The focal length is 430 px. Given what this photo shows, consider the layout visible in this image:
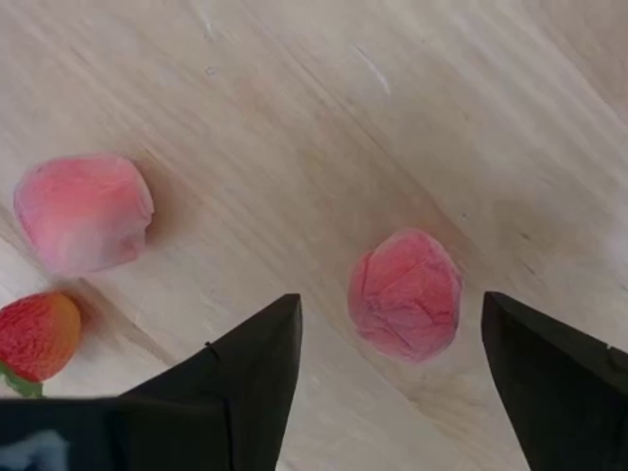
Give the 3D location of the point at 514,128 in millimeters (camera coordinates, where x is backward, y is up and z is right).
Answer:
(-101, 26, 50)

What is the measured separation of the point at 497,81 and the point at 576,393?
72 millimetres

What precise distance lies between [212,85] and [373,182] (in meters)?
0.049

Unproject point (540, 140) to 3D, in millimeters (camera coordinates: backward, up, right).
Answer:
(-100, 24, 56)

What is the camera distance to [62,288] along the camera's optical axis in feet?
0.458

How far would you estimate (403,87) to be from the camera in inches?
4.08

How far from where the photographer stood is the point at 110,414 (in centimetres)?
3.7

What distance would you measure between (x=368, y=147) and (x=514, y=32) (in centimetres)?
4.4

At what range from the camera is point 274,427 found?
0.081m

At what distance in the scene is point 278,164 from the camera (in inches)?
4.54

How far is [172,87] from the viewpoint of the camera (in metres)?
0.115

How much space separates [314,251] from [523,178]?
0.059 meters

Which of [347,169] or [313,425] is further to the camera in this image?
[313,425]

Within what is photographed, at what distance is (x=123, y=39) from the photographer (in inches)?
4.51

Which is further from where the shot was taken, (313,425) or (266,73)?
(313,425)

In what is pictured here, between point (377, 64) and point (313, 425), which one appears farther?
point (313, 425)

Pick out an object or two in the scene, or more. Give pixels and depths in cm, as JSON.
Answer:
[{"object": "small strawberry", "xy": [30, 335], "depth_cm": 12.8}]

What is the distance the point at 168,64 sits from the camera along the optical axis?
11.4cm
